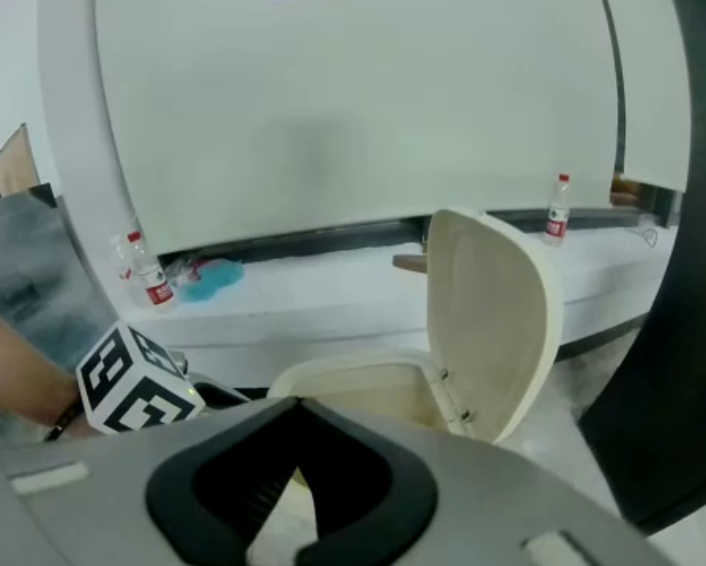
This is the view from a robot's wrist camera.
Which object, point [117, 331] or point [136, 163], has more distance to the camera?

Point [136, 163].

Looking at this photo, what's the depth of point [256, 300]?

547 mm.

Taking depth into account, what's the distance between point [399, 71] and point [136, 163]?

747 mm.

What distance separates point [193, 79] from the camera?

399 mm.

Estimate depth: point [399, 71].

482 mm.

